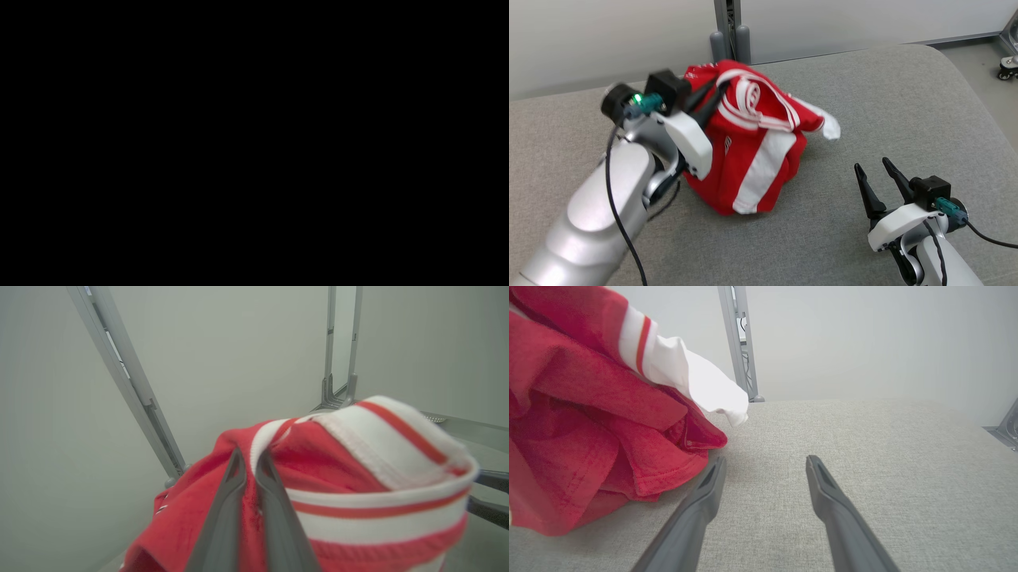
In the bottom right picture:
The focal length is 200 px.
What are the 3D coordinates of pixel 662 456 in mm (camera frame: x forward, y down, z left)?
(170, 11, 88)

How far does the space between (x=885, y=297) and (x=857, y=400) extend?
1.173 feet

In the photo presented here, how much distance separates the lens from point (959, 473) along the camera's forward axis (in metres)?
0.20

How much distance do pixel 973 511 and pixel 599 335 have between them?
0.31 m

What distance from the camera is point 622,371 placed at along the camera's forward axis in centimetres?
12.0

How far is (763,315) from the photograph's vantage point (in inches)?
21.92

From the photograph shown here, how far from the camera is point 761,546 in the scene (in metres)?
0.16

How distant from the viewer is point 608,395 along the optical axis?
0.394 ft

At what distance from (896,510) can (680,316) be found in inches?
27.02

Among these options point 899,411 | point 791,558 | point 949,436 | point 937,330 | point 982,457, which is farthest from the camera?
point 937,330

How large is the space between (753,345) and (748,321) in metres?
0.06

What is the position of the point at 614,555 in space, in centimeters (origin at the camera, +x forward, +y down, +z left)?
(16.2, 9.5, 12.6)

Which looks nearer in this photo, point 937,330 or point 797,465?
point 797,465

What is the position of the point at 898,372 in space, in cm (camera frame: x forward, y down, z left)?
(61.0, -23.1, -42.9)

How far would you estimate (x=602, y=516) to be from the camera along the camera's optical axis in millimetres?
190

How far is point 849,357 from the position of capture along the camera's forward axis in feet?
1.97

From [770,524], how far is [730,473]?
0.250 ft

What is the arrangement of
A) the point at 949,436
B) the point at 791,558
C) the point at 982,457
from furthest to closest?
1. the point at 949,436
2. the point at 982,457
3. the point at 791,558

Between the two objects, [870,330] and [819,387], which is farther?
[819,387]

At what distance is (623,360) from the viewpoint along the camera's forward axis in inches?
4.43

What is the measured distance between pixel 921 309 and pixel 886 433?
496mm

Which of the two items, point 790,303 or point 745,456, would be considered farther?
point 790,303

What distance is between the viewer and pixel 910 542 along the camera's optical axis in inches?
5.96
